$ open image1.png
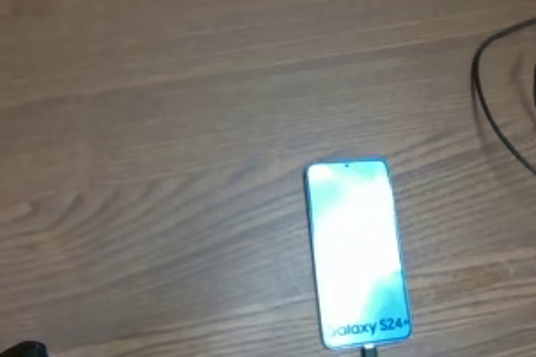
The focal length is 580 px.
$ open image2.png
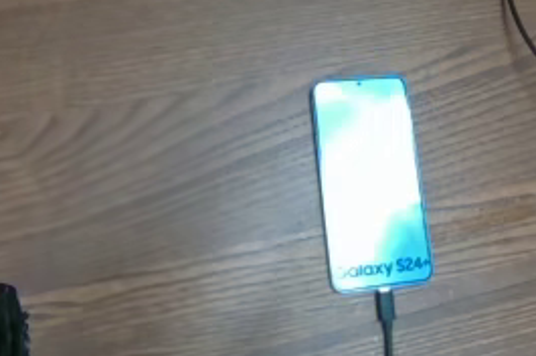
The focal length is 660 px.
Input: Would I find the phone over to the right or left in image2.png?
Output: right
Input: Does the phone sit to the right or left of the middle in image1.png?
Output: right
